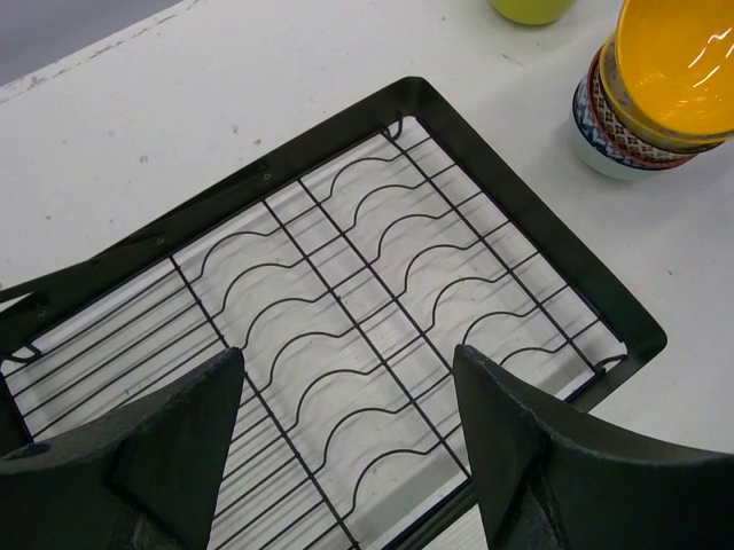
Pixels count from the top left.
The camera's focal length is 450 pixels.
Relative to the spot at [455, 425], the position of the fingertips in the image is higher.
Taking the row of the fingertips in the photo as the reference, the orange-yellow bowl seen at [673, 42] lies above it.
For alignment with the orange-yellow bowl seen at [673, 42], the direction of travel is right.
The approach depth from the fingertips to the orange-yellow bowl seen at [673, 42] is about 9.8 in.
